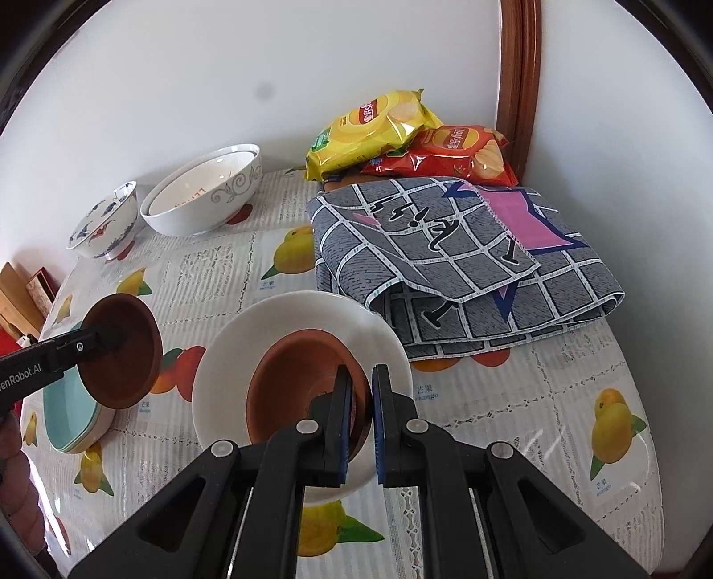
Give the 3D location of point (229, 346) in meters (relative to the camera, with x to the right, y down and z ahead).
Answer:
(-0.082, 0.026, 0.154)

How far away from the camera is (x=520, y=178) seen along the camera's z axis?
1.453 ft

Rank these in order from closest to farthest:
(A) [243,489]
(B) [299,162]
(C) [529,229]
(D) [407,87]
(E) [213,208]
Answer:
(A) [243,489] → (C) [529,229] → (E) [213,208] → (D) [407,87] → (B) [299,162]

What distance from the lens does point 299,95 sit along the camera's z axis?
1.122 feet

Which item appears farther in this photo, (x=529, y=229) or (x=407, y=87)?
(x=407, y=87)

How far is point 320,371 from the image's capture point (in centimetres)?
12.0

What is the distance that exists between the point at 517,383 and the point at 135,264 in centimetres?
49.6

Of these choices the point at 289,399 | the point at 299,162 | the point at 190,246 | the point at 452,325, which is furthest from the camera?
the point at 299,162

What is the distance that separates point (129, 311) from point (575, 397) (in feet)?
1.08

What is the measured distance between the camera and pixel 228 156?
0.37 m

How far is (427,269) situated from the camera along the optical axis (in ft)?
0.65

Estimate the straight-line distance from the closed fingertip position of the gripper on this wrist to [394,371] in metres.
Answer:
0.02

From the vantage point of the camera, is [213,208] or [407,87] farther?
[407,87]

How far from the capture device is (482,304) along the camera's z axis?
7.82 inches

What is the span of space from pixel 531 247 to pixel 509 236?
0.02 metres

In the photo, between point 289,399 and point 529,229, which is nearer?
point 289,399

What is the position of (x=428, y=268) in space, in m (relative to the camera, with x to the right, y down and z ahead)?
(0.049, -0.026, 0.199)

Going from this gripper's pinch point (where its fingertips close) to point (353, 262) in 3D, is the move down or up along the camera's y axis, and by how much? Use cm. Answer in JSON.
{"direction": "up", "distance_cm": 6.1}

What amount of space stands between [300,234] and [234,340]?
16.2 centimetres

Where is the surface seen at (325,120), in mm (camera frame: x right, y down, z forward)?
(-63, -308, 385)

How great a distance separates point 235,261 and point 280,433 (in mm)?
253

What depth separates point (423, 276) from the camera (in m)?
0.19

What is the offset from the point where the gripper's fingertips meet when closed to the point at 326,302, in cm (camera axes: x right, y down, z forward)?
(-2.2, -3.8, 3.5)

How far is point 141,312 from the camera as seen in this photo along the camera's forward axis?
127 mm

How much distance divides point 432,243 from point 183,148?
466 mm

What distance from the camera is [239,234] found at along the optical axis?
304 millimetres

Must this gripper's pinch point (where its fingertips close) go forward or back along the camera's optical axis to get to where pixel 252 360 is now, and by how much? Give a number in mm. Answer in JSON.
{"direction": "forward", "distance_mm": 34}
